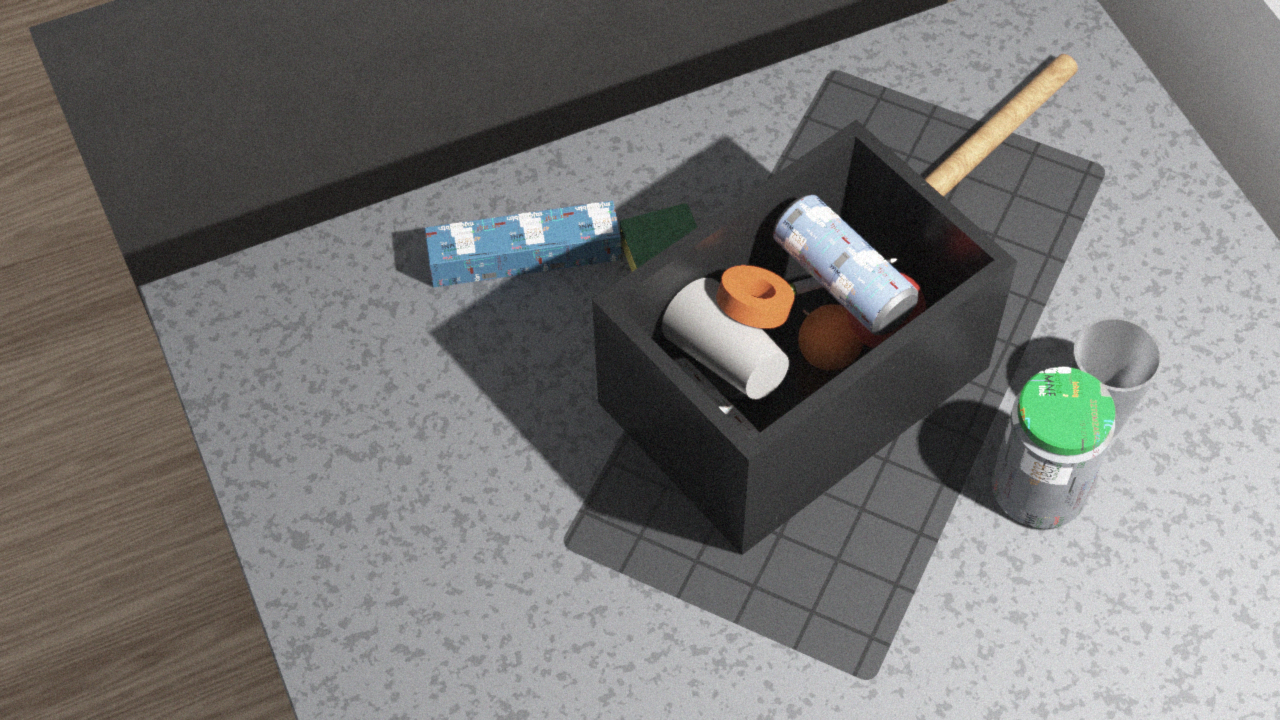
Looking at the point at column 851, row 412 and the point at column 998, row 230, the camera sits closer to the point at column 851, row 412.
The picture puts the point at column 1062, row 233 at a depth of 185 cm.
The 3D distance between the jar at column 1053, row 447 and the point at column 1062, row 233 comes to 35 cm.
The point at column 1018, row 505 and the cup at column 1119, row 361 are 17 cm apart.
Straight-line distance, the point at column 608, row 401 to the point at column 998, row 230: 42 cm.
